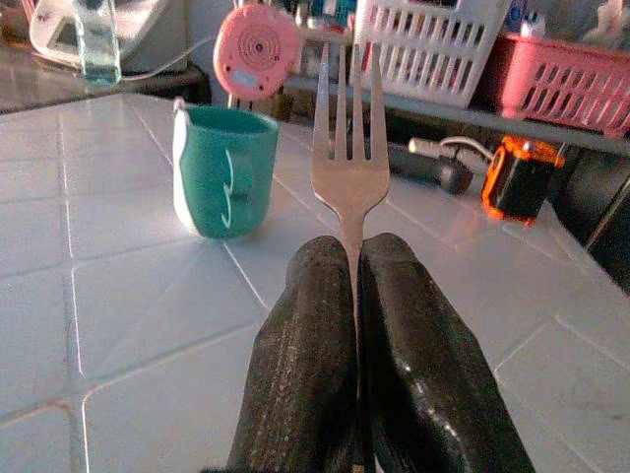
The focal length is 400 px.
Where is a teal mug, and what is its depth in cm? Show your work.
Location: (223, 147)
Opposite edges: (174, 165), (271, 178)
Span in the image = sqrt((271 - 174)^2 + (178 - 165)^2) = 98 px
Actual span ≈ 7.3 cm
Depth = focal length * actual span / span in the image = 400 * 7.3 / 98 = 29.8 cm
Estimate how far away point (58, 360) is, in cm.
20.2
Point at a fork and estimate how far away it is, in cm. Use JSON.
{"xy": [350, 184], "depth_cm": 11.9}
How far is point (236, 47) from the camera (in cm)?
65.8
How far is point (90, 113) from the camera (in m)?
0.606
